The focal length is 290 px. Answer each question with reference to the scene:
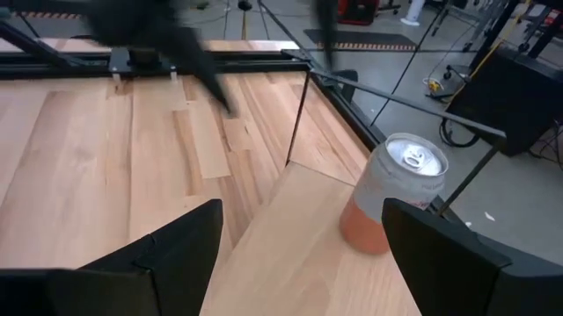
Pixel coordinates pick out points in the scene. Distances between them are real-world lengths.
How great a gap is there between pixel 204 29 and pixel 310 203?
3.003 m

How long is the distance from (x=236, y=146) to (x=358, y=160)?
0.211 meters

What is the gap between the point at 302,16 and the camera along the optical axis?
145.24 inches

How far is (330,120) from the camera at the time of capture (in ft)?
1.882

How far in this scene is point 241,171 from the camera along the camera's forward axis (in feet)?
1.420

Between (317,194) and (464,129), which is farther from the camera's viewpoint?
(464,129)

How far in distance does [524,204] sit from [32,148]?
225.8 cm

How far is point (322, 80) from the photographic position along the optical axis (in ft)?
2.138

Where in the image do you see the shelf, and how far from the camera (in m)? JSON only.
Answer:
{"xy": [290, 246], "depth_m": 0.304}

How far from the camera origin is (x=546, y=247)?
1.477m

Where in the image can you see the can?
(393, 193)

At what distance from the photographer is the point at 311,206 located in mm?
347

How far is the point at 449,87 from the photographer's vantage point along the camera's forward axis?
2.795 metres

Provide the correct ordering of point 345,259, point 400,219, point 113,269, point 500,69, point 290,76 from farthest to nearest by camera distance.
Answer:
point 500,69 > point 290,76 > point 345,259 > point 400,219 > point 113,269

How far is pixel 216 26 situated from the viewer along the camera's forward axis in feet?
9.986

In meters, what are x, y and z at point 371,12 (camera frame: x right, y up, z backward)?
(1.246, 1.997, -3.826)

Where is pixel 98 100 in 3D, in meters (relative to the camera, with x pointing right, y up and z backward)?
(-0.325, 0.108, -0.510)

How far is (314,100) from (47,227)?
49.9 centimetres

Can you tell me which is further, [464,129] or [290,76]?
[464,129]
